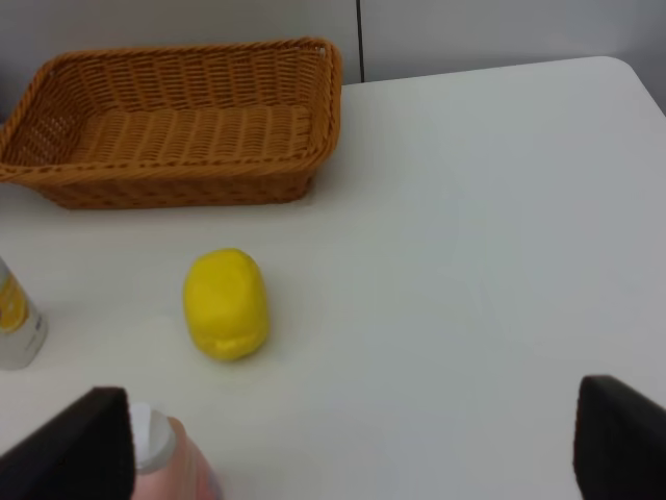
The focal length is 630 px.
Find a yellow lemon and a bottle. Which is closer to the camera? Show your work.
Yellow lemon: pixel (225, 304), depth ~ 41.0 cm
Bottle: pixel (174, 471), depth ~ 30.5 cm
Comparison: 30.5 < 41.0
Closer to the camera: bottle
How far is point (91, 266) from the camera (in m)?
0.52
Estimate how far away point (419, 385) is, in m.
0.42
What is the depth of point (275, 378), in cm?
43.5
